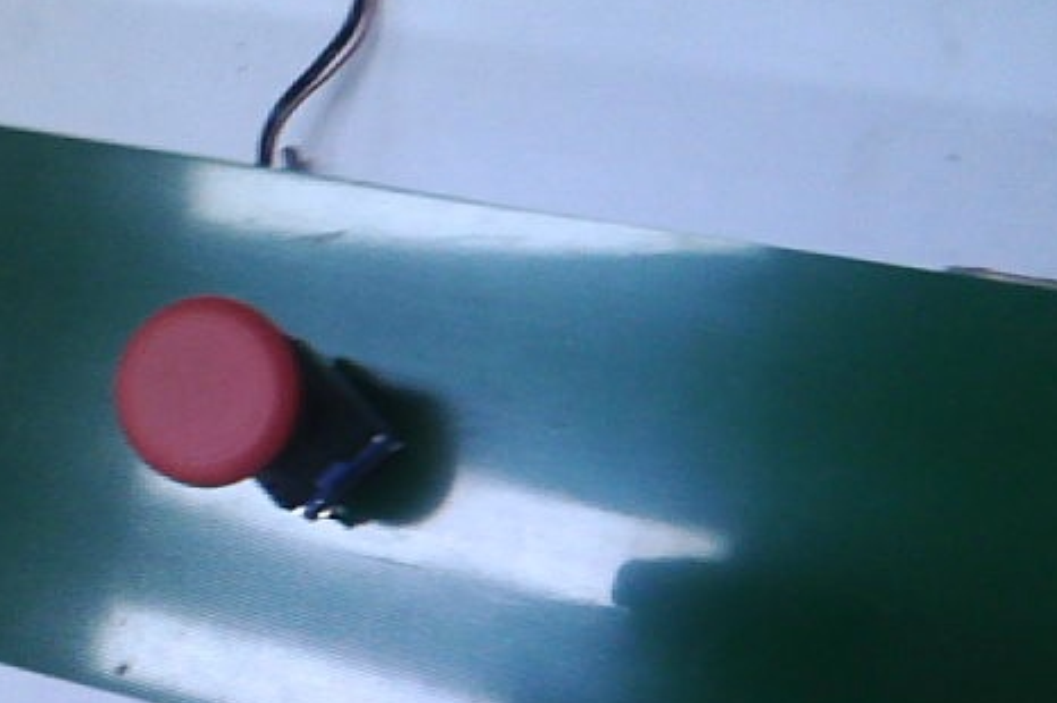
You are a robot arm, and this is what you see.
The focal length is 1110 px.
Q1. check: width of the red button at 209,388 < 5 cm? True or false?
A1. true

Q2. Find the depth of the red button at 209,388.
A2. about 21.7 cm

